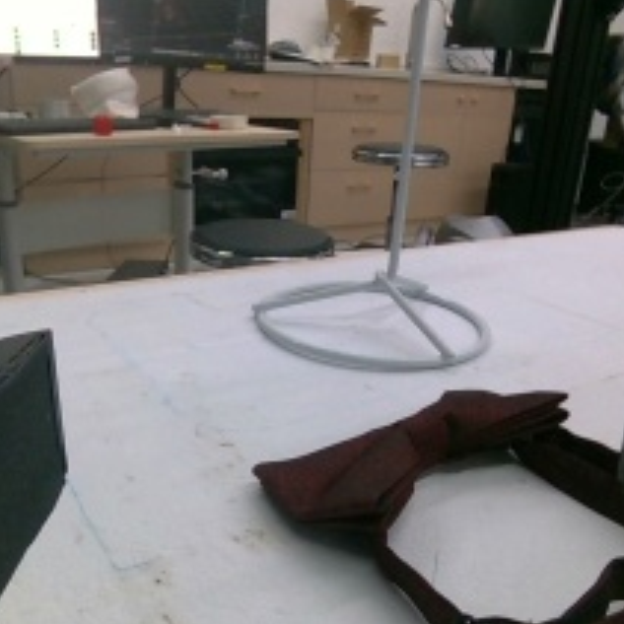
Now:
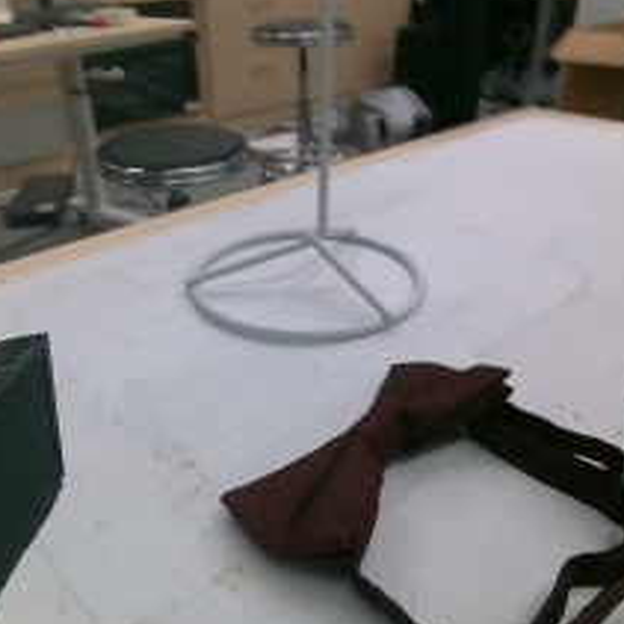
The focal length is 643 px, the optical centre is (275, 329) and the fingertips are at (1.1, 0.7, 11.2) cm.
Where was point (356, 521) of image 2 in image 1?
[385, 490]
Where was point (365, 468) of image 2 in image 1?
[402, 453]
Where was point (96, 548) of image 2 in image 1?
[123, 496]
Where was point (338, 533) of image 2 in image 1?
[365, 497]
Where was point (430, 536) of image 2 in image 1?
[464, 538]
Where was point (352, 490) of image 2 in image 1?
[386, 466]
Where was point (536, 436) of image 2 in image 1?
[589, 460]
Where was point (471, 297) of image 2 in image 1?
[537, 354]
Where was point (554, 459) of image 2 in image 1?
[605, 486]
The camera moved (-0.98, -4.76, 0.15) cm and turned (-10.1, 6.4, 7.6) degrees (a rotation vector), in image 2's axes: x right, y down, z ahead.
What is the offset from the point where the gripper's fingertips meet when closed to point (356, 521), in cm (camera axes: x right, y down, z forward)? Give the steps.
In image 1: (385, 490)
Lens distortion: small
With the camera's turn undone = (385, 490) rotated by (10.1, -6.4, -7.6) degrees = (322, 362)
Disparity in y = 362 - 521 = -159 px
Pixels from centre = 362 - 329 = 33 px
Depth = (focal length * move down - pixels from centre * move ahead) / disparity = (643 * (-4.76) - 33 * 0.15) / (-159) = (-3060.68 - 4.95) / (-159) = -3065.63 / (-159) = 19.3 cm
Right of the camera = (x - centre x) * depth / focal length = (356 - 275) * 19.3 / 643 = 2.4 cm
Down from the camera = (y - centre y) * depth / focal length = (521 - 329) * 19.3 / 643 = 5.8 cm
Offset = (right, down, depth) - fingertips = (2.4, 5.8, 19.3) - (1.1, 0.7, 11.2) = (1.3, 5.1, 8.1) cm
Is that point where the fingertips would close? no
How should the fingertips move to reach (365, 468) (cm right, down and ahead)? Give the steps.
In image 1: (402, 453)
Lens distortion: small
With the camera's turn undone = (402, 453) rotated by (10.1, -6.4, -7.6) degrees = (335, 325)
Disparity in y = 325 - 468 = -143 px
Pixels from centre = 325 - 329 = -4 px
Depth = (focal length * move down - pixels from centre * move ahead) / disparity = (643 * (-4.76) - (-4) * 0.15) / (-143) = (-3060.68 - (-0.6)) / (-143) = -3060.08 / (-143) = 21.4 cm
Right of the camera = (x - centre x) * depth / focal length = (365 - 275) * 21.4 / 643 = 3.0 cm
Down from the camera = (y - centre y) * depth / focal length = (468 - 329) * 21.4 / 643 = 4.6 cm
Offset = (right, down, depth) - fingertips = (3.0, 4.6, 21.4) - (1.1, 0.7, 11.2) = (1.9, 3.9, 10.2) cm
Is that point where the fingertips would close? no
